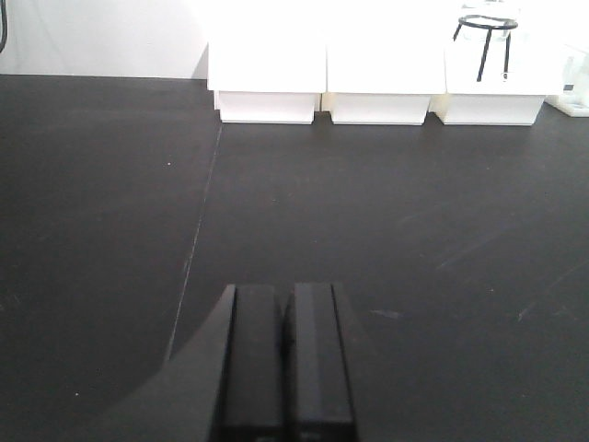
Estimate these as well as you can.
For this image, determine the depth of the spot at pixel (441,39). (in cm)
61.8 cm
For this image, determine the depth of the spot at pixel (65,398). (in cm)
26.6 cm
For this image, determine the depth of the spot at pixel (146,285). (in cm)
34.9 cm
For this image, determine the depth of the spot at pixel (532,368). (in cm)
29.3 cm
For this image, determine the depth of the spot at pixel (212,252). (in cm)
38.7 cm
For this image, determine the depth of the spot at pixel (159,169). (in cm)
51.3 cm
